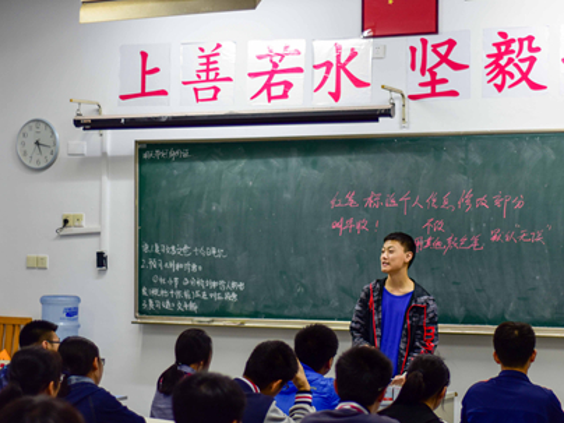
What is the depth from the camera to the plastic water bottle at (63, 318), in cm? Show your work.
Opposite edges: (60, 295), (60, 339)
Real span parallel to the image plane: about 30.0 cm
Apparent span = 339 - 295 = 44 px
Focal length: about 780 px
Depth = focal length * real span / apparent span = 780 * 30.0 / 44 = 531.8 cm
